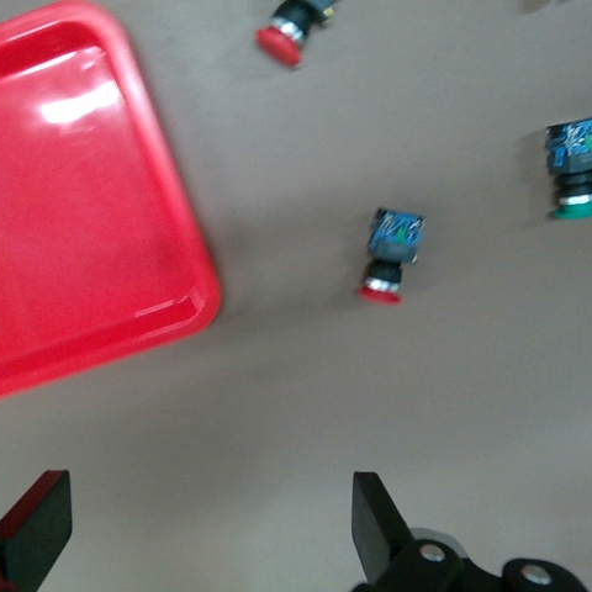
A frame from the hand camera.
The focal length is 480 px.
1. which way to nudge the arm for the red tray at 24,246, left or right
left
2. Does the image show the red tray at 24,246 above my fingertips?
yes
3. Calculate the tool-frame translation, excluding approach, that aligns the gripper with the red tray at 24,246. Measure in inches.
left 7.0 inches, then up 3.5 inches
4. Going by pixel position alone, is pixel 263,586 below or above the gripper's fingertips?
below
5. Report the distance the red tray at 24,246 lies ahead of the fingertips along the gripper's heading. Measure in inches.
approx. 9.9 inches
